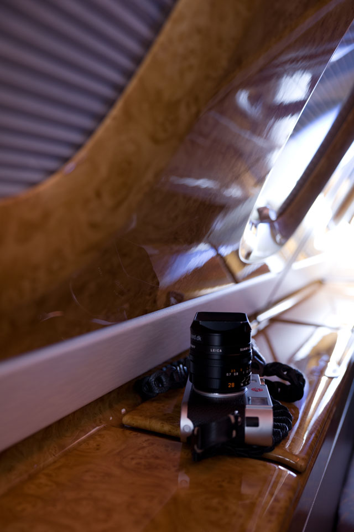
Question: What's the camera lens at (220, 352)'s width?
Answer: 5.7 cm

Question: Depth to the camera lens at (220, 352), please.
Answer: 65.6 cm

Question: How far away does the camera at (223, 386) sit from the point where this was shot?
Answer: 66.1 cm

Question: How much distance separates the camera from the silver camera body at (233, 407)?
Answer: 64.5 cm

